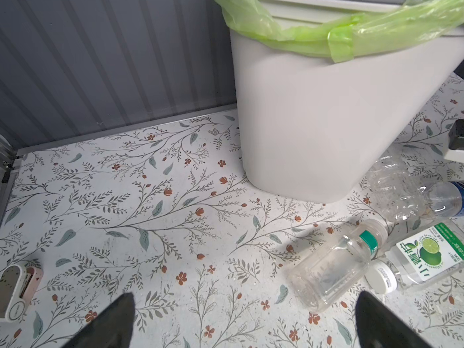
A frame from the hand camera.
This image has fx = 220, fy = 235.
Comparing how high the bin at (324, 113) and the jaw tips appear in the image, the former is higher.
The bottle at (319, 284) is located 26.0 centimetres from the end effector's fingertips.
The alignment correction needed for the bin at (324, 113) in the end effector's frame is 8.8 centimetres right and 3.8 centimetres up.
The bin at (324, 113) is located 20.2 centimetres from the end effector's fingertips.
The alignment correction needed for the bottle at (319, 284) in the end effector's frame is 10.9 centimetres right and 17.8 centimetres down.
